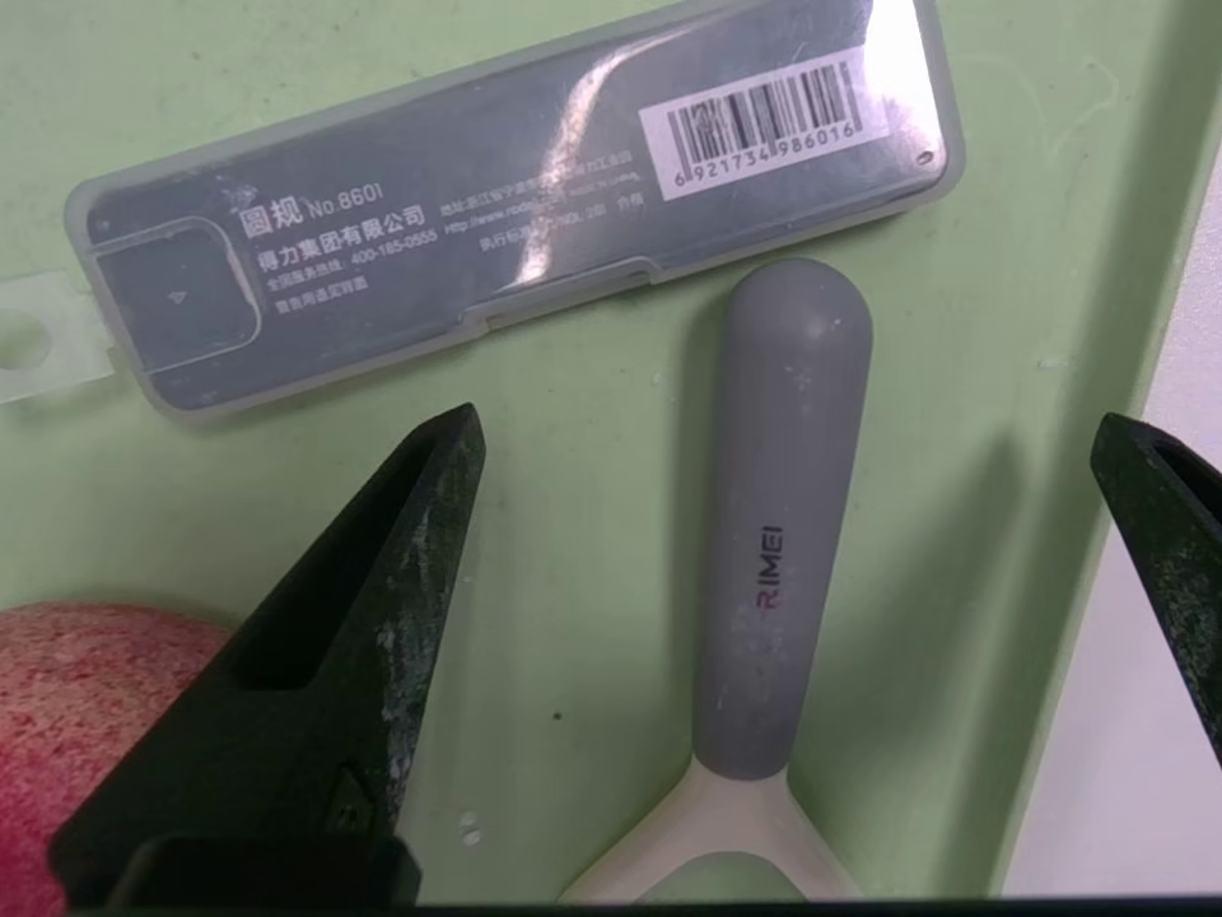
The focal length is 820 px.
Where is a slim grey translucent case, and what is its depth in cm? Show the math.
Pixel: (517, 205)
Edges: (102, 314), (948, 60)
Apparent span = √((948 − 102)² + (314 − 60)²) = 883 px
True span ≈ 12.8 cm
Depth = focal length × true span ÷ apparent span = 820 × 12.8 ÷ 883 = 11.9 cm
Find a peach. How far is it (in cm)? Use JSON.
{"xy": [33, 739], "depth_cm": 9.4}
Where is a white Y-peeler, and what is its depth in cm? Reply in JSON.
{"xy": [778, 535], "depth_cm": 12.4}
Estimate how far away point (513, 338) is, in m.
0.136
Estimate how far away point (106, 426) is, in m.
0.135
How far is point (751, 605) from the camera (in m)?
0.128
